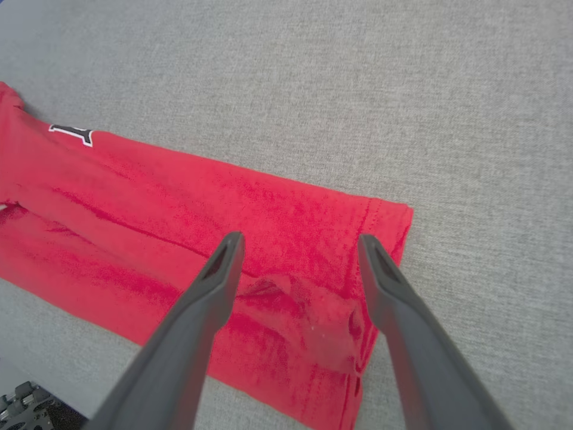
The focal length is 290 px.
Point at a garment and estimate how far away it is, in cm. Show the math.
Position in the image: (119, 208)
Opposite edges: (126, 336), (181, 153)
Apparent span = √((181 - 126)² + (336 - 153)²) = 191 px
Actual span ≈ 12.3 cm
Depth = focal length × actual span / apparent span = 290 × 12.3 / 191 = 18.7 cm
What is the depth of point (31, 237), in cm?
23.1
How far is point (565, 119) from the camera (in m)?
0.14
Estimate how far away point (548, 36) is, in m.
0.15
